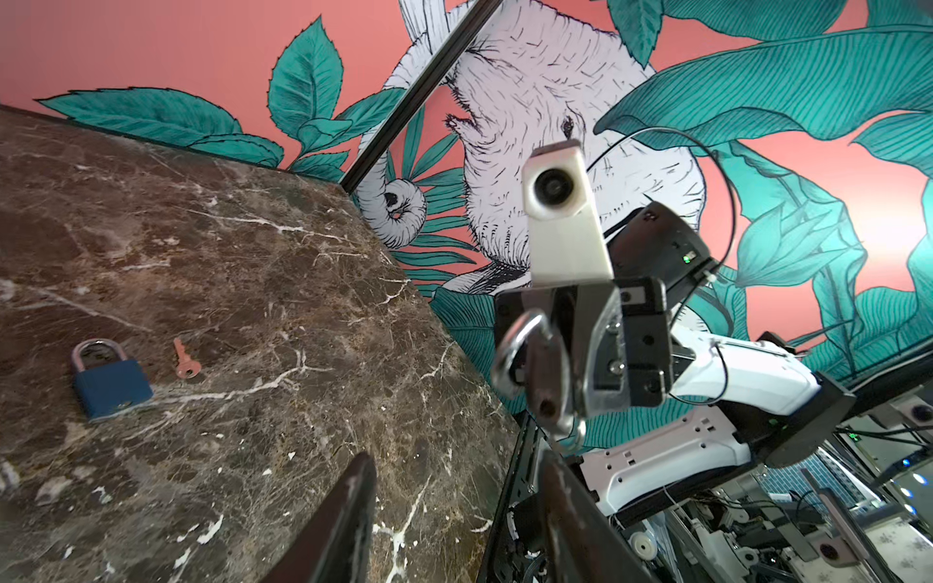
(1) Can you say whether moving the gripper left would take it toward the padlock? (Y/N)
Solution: Y.
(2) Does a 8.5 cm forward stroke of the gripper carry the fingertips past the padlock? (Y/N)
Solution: N.
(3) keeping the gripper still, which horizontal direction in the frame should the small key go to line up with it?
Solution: Right.
